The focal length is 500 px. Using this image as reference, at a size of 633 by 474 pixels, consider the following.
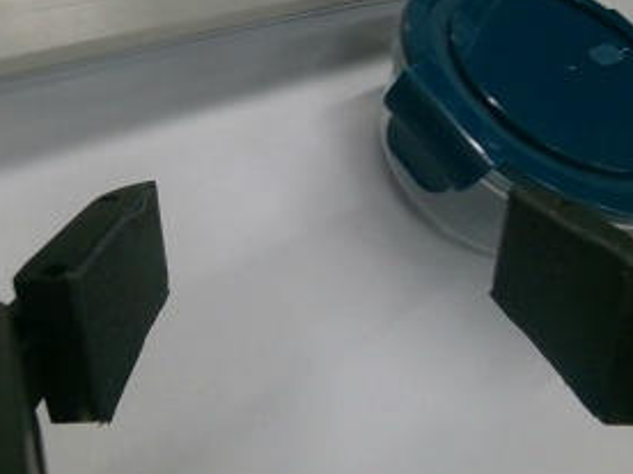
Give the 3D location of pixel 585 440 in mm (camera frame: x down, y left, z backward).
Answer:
(82, -109, -205)

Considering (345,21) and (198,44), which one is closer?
(198,44)

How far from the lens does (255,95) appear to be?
251 mm

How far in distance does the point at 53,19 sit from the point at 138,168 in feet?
0.271

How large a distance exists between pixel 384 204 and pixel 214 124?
89 mm

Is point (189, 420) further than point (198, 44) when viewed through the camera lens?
No

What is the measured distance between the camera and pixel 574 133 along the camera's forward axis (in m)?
0.189

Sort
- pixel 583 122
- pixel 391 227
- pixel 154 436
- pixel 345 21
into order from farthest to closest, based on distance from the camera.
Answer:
pixel 345 21 > pixel 391 227 > pixel 583 122 > pixel 154 436

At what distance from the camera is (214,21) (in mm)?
252

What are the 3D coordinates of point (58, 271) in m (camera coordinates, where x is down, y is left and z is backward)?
(0.005, 0.039, -0.073)

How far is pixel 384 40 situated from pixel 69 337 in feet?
0.919

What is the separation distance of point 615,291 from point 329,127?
7.51 inches

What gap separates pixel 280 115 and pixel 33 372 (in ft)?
0.638

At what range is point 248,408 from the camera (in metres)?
0.172

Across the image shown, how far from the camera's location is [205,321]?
0.602 ft

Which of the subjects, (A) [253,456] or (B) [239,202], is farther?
(B) [239,202]

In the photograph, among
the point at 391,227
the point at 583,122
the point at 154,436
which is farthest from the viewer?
the point at 391,227

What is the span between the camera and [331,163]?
242 millimetres

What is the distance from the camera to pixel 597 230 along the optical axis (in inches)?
3.41

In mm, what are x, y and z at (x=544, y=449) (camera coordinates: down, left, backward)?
(83, -89, -198)

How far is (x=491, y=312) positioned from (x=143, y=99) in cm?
18.7

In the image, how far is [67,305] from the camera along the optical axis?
2.80 inches

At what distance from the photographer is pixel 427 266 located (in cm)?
22.7
